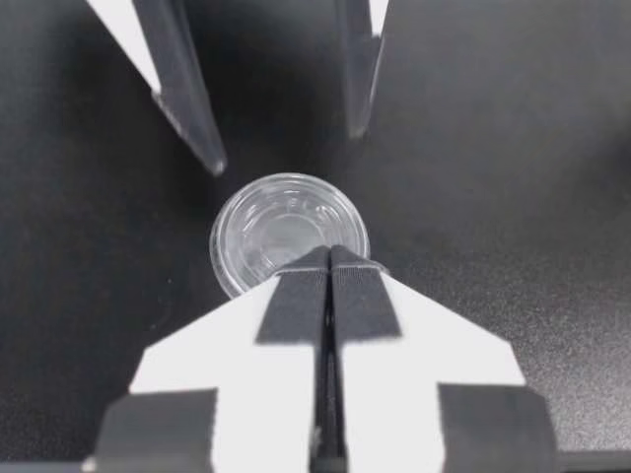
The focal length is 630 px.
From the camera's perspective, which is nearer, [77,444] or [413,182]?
[77,444]

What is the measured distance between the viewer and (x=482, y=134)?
0.24 metres

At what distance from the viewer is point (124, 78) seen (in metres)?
0.22

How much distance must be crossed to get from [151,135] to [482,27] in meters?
0.14

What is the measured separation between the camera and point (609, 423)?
20.6cm

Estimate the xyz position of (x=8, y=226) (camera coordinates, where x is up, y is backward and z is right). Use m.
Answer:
(0.002, -0.192, -0.100)

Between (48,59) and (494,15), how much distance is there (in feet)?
0.56

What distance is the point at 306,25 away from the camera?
238 mm

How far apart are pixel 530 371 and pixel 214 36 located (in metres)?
0.16

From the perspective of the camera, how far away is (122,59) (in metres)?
0.22

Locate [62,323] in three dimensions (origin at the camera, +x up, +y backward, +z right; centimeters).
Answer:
(-2.7, -18.6, -8.0)

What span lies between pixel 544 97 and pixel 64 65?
17.8 centimetres

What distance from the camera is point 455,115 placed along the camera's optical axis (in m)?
0.24

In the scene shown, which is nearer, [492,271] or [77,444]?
[77,444]

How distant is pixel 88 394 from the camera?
0.591 feet

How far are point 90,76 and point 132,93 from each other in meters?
0.01

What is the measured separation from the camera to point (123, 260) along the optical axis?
19.5 centimetres

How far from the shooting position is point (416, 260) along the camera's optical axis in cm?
21.3

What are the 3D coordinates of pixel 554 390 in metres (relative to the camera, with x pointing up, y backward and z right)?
(-0.052, -0.207, 0.072)

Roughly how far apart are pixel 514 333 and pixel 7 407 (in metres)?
0.16

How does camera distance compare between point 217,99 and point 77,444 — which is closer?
point 77,444
